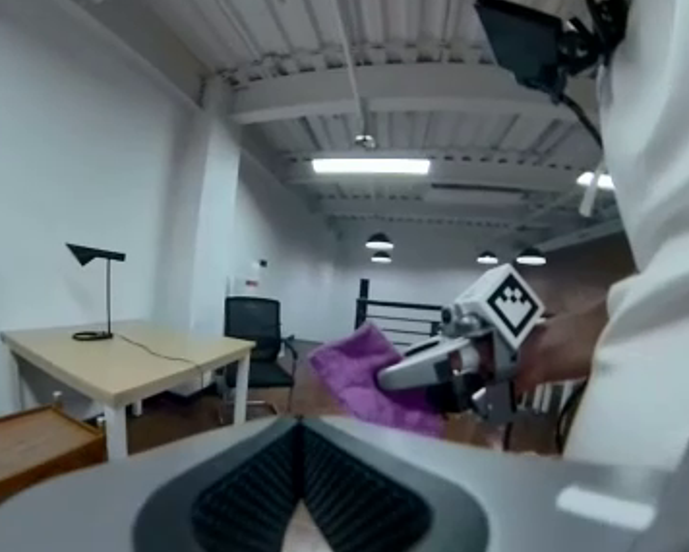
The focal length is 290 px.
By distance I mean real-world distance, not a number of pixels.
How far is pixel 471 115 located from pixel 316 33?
1.759 metres

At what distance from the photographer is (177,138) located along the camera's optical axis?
6.059 feet

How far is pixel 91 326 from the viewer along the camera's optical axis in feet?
3.930

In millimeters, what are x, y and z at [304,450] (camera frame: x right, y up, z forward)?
(-12, -66, 100)

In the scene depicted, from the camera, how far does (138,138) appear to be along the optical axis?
1473 millimetres

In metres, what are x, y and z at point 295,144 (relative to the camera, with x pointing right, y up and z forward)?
(-0.581, 1.691, 3.502)

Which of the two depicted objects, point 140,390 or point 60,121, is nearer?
point 140,390

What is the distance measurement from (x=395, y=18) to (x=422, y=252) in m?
4.203

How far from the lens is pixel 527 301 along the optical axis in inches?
11.64

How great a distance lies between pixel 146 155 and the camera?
156.9 centimetres

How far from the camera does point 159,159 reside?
1.696m

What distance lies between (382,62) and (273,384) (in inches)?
96.37

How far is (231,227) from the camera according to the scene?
7.748 ft

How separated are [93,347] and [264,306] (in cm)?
134.0

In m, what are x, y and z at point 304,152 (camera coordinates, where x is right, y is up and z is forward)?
(-0.488, 1.675, 3.732)

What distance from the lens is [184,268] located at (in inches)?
74.18

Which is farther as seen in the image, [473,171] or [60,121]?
[473,171]

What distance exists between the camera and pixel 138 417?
1523mm

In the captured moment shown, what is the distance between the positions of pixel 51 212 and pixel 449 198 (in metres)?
4.806

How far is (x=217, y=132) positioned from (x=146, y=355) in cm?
185.9

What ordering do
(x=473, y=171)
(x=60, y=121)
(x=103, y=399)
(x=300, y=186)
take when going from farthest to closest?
(x=300, y=186) → (x=473, y=171) → (x=60, y=121) → (x=103, y=399)

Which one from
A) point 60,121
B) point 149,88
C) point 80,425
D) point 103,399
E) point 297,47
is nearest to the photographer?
point 80,425

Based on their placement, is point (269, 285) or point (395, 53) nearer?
point (395, 53)
